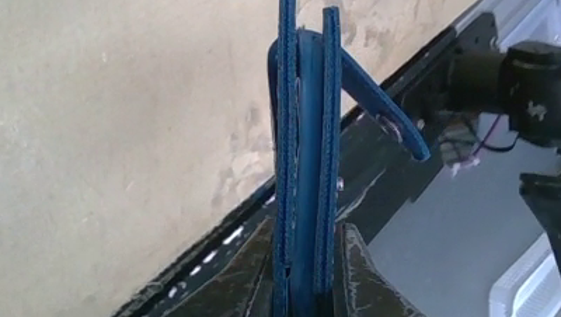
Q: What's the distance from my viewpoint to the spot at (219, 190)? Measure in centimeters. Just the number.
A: 42.2
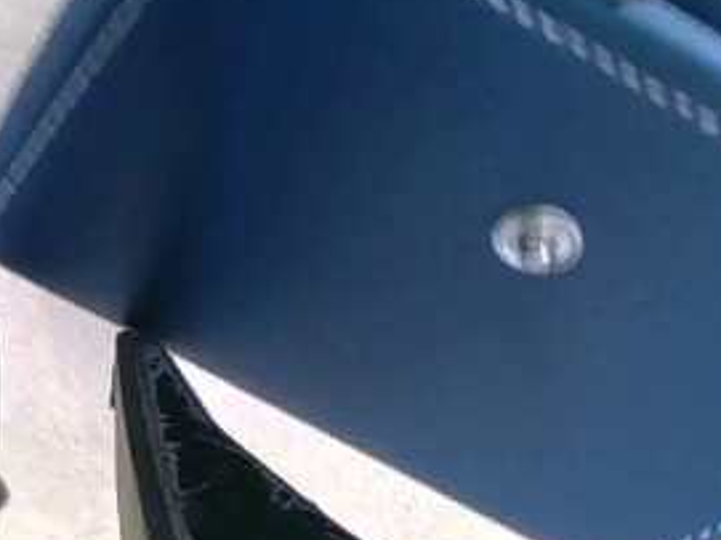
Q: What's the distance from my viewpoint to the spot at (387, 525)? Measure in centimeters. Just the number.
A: 18.8
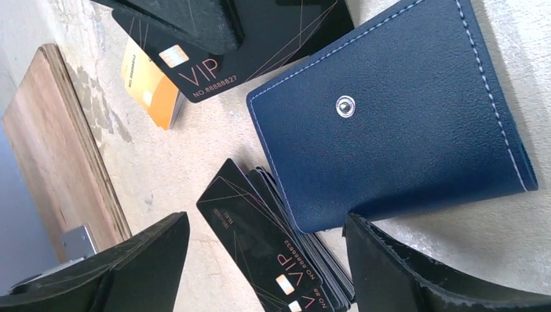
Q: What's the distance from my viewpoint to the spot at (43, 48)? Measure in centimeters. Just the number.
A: 31.5
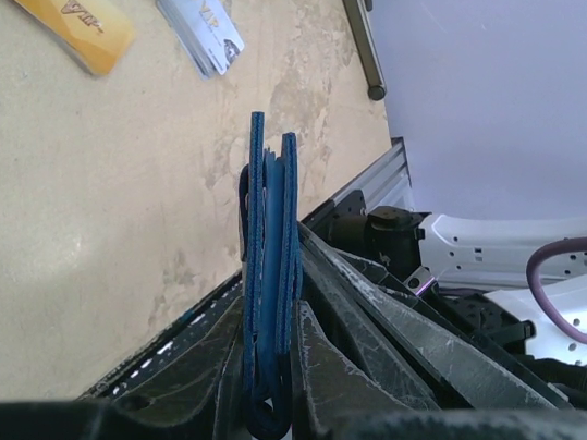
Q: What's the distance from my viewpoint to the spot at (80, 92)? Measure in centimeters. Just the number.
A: 37.0
